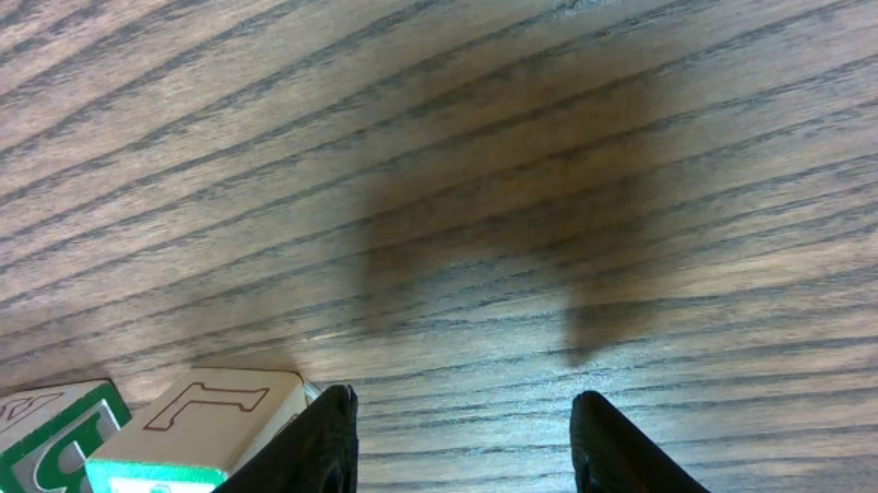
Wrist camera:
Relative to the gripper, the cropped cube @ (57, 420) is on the left.
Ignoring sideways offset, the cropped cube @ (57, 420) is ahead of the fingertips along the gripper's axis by 1.0 centimetres.
